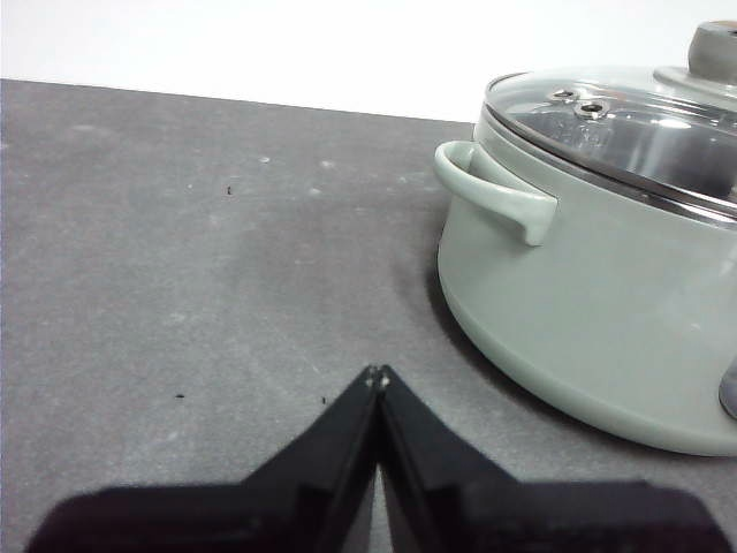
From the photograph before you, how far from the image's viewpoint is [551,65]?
724 mm

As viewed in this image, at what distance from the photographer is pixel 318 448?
0.089 m

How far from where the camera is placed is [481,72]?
28.33 inches

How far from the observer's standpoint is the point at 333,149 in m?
0.586

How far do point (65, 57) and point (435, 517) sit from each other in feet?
2.484

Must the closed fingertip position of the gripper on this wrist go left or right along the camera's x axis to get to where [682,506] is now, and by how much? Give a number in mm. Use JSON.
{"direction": "right", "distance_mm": 32}

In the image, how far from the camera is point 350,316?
1.106ft

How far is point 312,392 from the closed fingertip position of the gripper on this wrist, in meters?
0.154

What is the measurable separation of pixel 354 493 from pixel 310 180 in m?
0.438

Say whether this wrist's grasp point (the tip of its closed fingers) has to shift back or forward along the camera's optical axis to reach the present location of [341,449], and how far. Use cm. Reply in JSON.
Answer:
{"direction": "back", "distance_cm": 4.4}

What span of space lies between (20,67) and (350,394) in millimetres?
740

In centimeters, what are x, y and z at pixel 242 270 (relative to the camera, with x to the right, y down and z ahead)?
(-9.4, -0.5, 36.4)

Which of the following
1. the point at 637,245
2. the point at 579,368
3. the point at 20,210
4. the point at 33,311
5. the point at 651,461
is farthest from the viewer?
the point at 20,210

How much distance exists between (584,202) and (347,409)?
0.538 ft

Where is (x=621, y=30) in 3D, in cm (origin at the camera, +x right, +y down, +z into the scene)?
(32.7, -33.1, 70.3)

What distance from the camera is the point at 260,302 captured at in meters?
0.337

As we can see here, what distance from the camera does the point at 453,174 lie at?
242 mm

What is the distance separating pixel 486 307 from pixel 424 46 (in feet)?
1.702

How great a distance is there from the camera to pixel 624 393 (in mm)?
244

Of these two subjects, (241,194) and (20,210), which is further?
(241,194)

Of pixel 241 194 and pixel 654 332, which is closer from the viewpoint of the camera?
pixel 654 332

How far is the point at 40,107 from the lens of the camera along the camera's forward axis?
56.7 centimetres

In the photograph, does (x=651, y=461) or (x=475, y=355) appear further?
(x=475, y=355)

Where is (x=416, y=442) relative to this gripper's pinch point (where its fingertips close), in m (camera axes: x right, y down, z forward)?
(0.007, 0.002, -0.042)

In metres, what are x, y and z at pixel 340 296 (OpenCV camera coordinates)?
(-0.025, 0.013, 0.354)

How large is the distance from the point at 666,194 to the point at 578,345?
0.256ft

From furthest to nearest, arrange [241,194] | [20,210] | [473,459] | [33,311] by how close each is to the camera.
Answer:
[241,194]
[20,210]
[33,311]
[473,459]
